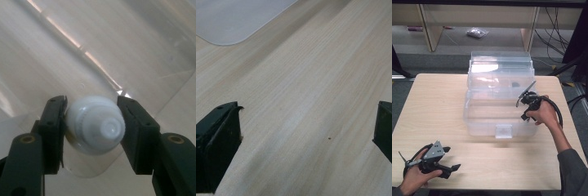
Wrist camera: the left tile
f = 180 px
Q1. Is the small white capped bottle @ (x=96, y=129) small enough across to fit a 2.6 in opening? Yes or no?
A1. Yes

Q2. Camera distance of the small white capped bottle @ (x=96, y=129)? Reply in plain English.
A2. Close to 2.9 in.

